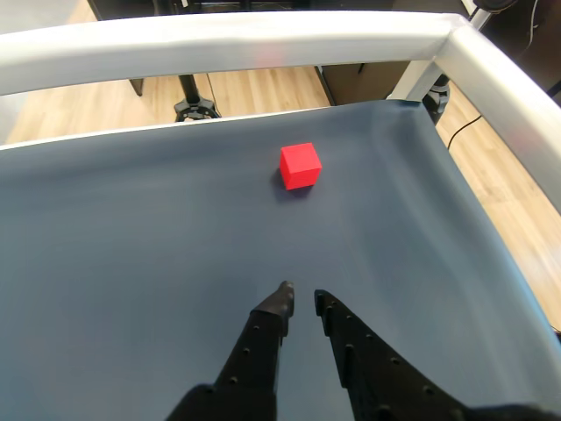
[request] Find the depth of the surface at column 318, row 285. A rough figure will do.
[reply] 0.22 m.
